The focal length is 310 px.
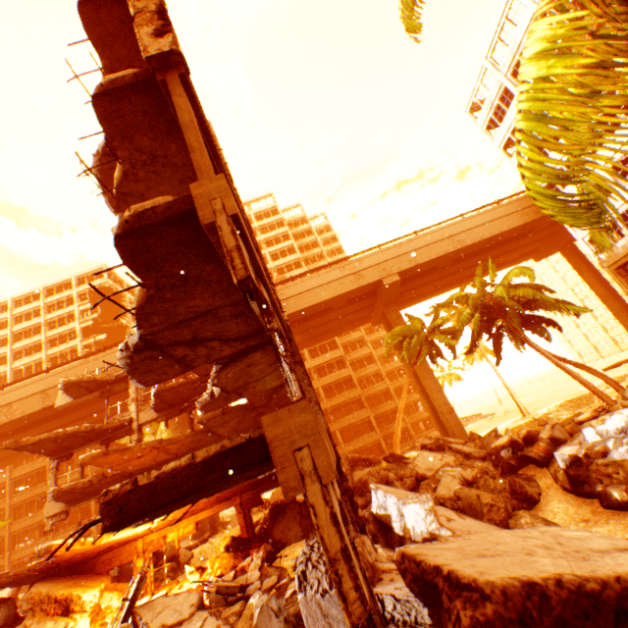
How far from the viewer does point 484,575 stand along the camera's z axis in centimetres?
306

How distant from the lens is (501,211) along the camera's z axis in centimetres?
3173

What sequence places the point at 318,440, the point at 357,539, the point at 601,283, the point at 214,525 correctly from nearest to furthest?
the point at 318,440, the point at 357,539, the point at 214,525, the point at 601,283

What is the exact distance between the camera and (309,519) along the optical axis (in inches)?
515

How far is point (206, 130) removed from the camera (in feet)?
18.9

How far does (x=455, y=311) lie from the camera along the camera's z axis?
34969 mm

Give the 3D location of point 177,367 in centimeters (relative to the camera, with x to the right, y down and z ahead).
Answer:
(-334, 130, 766)

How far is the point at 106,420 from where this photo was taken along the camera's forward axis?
746 inches

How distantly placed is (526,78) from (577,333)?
88121 mm

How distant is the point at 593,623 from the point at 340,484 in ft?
14.4

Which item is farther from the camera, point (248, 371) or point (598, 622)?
point (248, 371)

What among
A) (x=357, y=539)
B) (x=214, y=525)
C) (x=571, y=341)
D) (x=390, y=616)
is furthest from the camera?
(x=571, y=341)

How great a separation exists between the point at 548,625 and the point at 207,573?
14.5 meters

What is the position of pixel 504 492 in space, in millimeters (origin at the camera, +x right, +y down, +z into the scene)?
(6216, 5800, 10227)

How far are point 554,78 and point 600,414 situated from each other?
14328 mm

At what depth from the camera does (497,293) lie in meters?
22.1

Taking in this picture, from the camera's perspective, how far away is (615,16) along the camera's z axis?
2.79 meters

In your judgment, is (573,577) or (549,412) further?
(549,412)

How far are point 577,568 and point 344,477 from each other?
433cm

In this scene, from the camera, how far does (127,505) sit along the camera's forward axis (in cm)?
291

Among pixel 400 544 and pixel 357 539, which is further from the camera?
pixel 400 544

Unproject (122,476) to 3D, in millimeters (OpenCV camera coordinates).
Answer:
(-10090, 8542, 16516)

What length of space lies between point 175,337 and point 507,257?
42.5 meters
